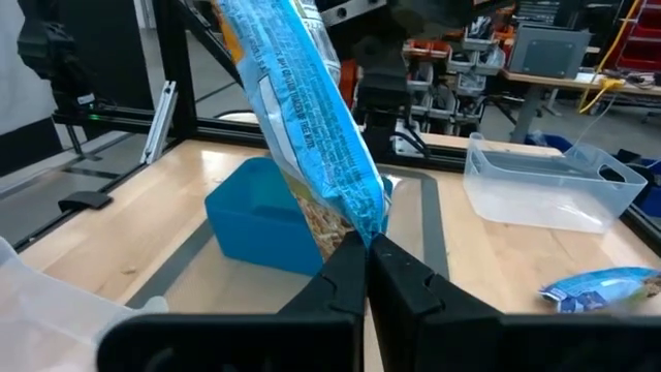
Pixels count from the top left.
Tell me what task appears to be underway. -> The robot seems to be picking up bagged goods and moving them to or from the bins.
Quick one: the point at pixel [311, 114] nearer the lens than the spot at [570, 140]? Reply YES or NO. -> YES.
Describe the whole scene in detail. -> A black gripper holds a blue snack-style bag with a see-through section over a light wooden table, with a blue bin behind it. A clear plastic bin and another blue bag are on the right, and part of a whitish translucent container shows at the left edge. Black robot hardware and framing surround the table, and a workshop with shelves of bins and a workbench fills the background.
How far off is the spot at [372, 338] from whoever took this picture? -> Approx. 0.290 m.
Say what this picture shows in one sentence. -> A robot gripper is holding a blue packaged bag above a wooden table with plastic bins on it, in a workshop.
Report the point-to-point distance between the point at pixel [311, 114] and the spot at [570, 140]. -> Approx. 3.466 m.
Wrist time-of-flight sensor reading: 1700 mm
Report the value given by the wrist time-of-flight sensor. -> The wrist time-of-flight sensor reads 1700 mm.
